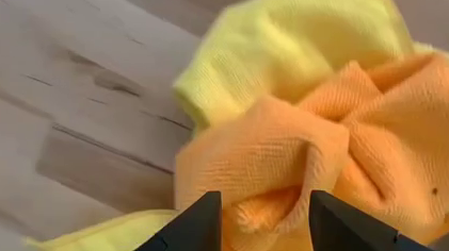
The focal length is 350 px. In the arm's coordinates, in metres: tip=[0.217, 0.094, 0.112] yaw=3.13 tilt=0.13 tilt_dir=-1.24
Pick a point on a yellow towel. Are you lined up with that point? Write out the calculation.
Yellow towel: at (295, 28)
Going straight down, the gripper lands at: (267, 170)
Error right in the picture ≈ 0.016 m
Error up in the picture ≈ 0.063 m
Picture right, in the arm's axes = (cos(yaw), sin(yaw)) = (cos(3.13), sin(3.13)) = (-1.000, 0.012)
Picture up, in the arm's axes = (-sin(yaw), cos(yaw)) = (-0.012, -1.000)
Move = error right · picture right + error up · picture up = 0.016 · (-1.000, 0.012) + 0.063 · (-0.012, -1.000) = (-0.017, -0.063) m
Goal = tip + move = (0.217, 0.094) + (-0.017, -0.063) = (0.200, 0.031) m
Length of the move = √((-0.017)² + (-0.063)²) = 0.065 m
Lined up (within 0.02 m)? 0.065 ≥ 0.02, so no
